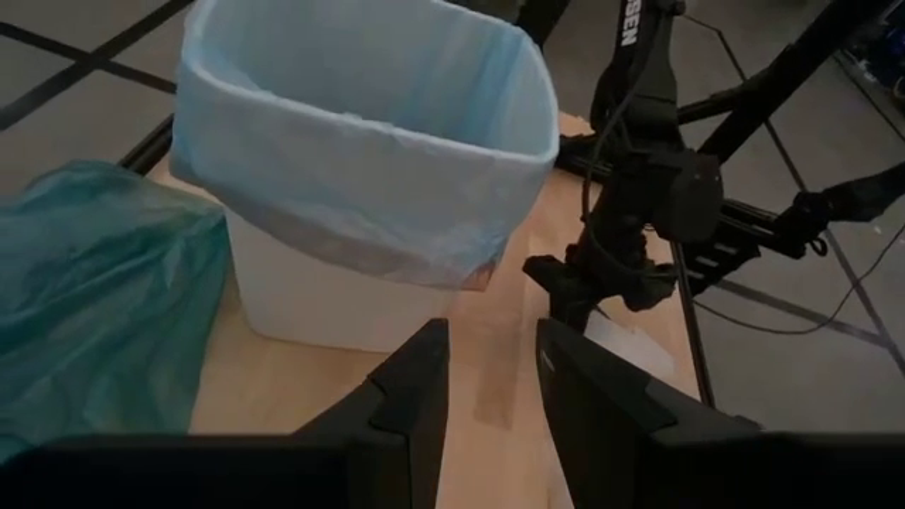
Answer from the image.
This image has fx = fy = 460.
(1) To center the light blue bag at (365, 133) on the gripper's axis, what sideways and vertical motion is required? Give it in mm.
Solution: Left by 56 millimeters / up by 36 millimeters
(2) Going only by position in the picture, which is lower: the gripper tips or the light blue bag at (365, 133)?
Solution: The gripper tips
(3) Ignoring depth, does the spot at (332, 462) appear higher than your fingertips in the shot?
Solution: No
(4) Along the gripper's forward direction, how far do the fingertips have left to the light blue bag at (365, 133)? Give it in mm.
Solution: 142 millimeters
